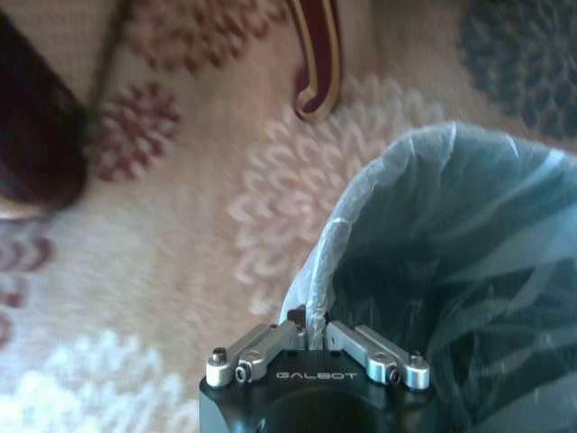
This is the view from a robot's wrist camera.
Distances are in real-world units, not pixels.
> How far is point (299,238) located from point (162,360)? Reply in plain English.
I get 26.0 cm.
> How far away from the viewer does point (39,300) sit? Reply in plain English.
I'd estimate 51.7 cm.
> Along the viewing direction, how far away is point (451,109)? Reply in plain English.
Approximately 54.5 cm.
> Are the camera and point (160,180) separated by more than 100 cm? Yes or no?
No.
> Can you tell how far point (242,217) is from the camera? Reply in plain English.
The depth is 52.5 cm.
